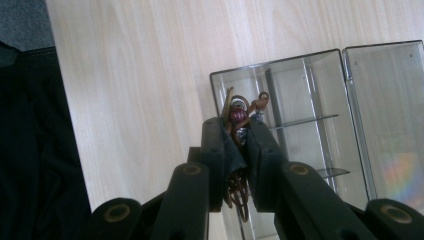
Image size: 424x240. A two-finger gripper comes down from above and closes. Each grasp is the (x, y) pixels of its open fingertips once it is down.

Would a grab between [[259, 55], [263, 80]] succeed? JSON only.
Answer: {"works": true}

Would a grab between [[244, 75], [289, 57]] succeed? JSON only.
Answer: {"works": false, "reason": "too_narrow"}

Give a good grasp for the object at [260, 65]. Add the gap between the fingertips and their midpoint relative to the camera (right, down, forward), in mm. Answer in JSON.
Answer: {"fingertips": [[261, 42], [272, 90]], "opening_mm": 54, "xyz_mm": [61, -58, 238]}

